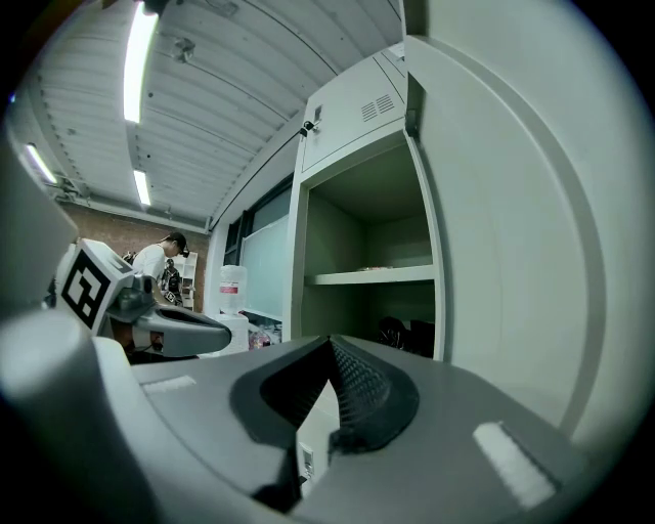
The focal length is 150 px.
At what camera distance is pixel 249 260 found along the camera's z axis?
95.63 inches

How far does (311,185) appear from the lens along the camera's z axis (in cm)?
33.3

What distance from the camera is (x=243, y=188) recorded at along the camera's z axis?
2152mm

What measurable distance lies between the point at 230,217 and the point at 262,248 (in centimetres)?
172.8

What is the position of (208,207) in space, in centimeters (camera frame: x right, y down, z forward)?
(-283.6, -123.1, 297.9)

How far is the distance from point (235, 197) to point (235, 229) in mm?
1066

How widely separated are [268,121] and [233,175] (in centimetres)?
123.8

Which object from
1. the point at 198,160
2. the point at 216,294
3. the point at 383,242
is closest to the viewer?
the point at 383,242

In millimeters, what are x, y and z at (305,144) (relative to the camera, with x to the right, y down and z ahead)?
(-64, -308, 356)

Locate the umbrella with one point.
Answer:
(394,334)

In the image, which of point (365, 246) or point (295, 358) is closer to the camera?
point (295, 358)

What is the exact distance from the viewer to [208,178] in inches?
81.55

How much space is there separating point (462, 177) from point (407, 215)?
0.417m

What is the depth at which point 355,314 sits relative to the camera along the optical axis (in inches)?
19.42

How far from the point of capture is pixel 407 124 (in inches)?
6.46

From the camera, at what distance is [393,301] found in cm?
53.4

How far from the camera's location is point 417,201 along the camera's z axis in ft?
1.301
